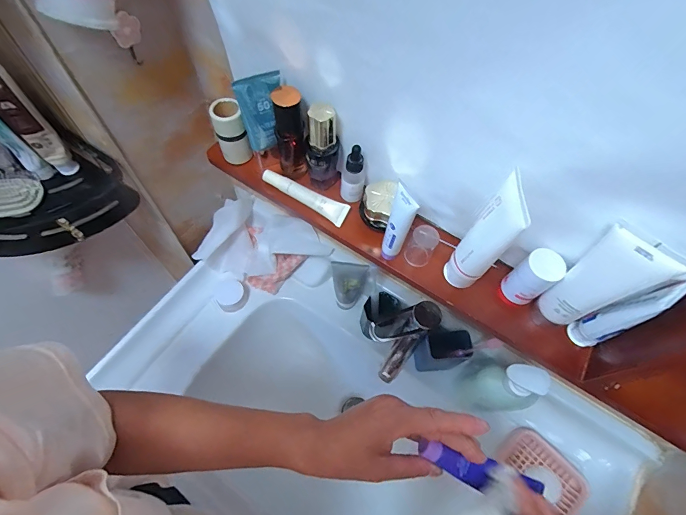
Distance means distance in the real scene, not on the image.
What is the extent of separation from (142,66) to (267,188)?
0.21 m

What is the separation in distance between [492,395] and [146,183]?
0.60 metres

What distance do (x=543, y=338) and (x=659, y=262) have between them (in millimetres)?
167

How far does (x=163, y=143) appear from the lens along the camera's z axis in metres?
0.53

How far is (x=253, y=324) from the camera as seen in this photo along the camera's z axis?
26.61 inches

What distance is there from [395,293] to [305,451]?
372 millimetres

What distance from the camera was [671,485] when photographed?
50.3cm

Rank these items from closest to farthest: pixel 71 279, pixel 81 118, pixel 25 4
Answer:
pixel 25 4 < pixel 81 118 < pixel 71 279

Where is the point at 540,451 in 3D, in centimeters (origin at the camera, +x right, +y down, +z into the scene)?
(32.1, 31.5, 59.2)

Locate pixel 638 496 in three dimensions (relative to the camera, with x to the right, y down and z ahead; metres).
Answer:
(0.434, 0.350, 0.535)

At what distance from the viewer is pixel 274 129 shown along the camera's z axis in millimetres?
434

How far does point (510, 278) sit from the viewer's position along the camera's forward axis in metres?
0.39

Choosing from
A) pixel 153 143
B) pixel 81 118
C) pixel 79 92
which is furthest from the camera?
pixel 153 143

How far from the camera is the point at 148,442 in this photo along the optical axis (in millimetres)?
337

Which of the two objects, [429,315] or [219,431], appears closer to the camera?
[219,431]

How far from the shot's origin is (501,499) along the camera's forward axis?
28.0cm

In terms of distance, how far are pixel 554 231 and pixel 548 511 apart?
23.6cm

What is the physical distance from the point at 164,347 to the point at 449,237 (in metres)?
0.52

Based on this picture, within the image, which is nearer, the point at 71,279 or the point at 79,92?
the point at 79,92

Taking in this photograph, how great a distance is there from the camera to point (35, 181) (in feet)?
1.79

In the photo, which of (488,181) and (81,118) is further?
(81,118)

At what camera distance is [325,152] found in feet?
1.37

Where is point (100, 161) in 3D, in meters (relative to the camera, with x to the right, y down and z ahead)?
(-0.347, -0.137, 0.522)
